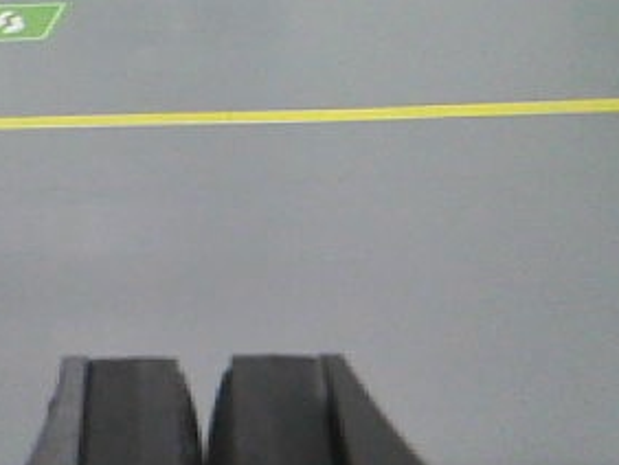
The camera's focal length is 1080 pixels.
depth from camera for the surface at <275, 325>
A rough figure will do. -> About 1.6 metres.
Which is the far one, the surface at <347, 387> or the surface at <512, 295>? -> The surface at <512, 295> is further away.
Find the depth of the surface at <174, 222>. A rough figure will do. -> It's about 1.8 metres away.
